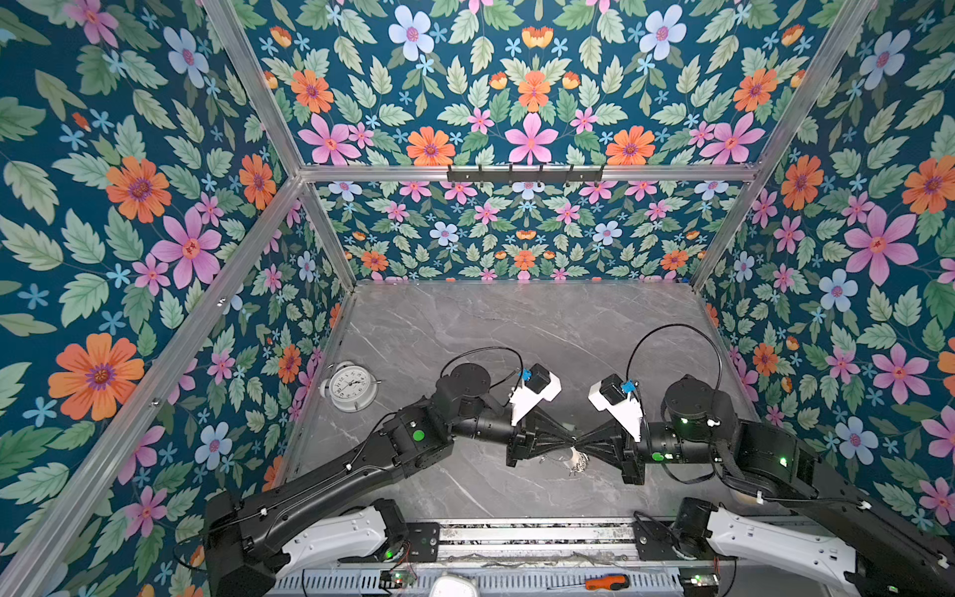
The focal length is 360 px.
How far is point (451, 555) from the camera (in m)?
0.74
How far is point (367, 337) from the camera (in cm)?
109.6
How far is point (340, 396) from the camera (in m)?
0.93
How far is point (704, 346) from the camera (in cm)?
107.9
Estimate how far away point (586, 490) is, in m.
0.82
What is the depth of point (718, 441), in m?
0.47
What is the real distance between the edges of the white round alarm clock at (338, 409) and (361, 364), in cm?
12.1
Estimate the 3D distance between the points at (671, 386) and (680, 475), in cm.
49.1
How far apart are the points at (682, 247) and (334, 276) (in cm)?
113.3
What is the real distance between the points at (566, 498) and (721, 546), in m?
0.30
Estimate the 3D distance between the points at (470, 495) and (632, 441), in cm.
46.7
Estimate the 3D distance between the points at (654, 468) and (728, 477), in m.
0.45
